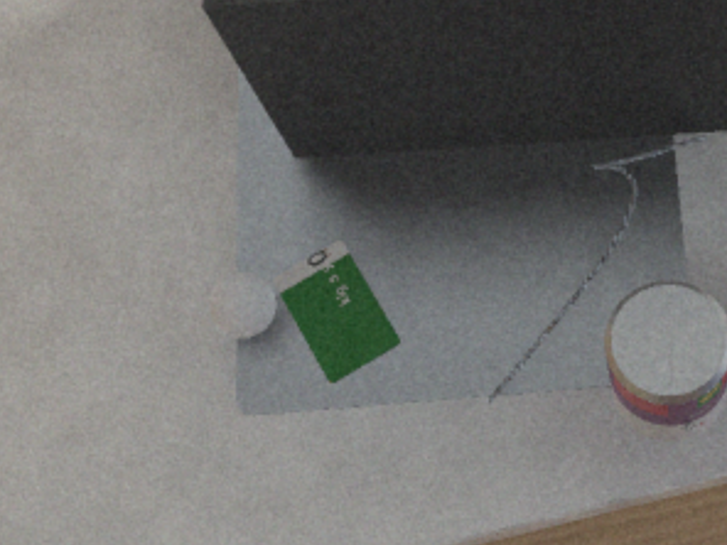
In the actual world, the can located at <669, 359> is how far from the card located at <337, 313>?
25.3cm.
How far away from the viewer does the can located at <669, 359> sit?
85.8cm.
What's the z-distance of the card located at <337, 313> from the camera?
102.2cm.
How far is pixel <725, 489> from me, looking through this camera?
168.2cm.
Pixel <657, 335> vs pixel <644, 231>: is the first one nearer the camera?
Yes.
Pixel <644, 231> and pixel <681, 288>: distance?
13.5cm.
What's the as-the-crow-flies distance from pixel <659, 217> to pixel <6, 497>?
46.5cm.
